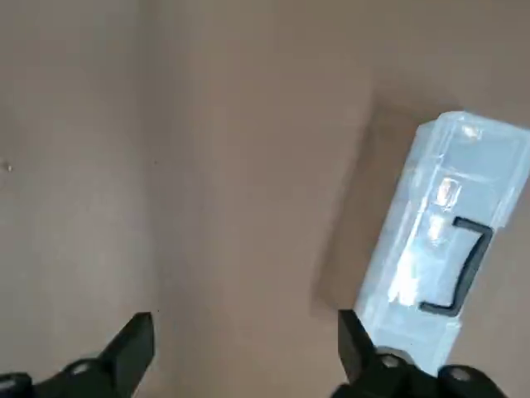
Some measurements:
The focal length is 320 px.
> Exercise: find the lateral displacement from the fingertips to the black handle at 472,264.
right: 26.5 cm
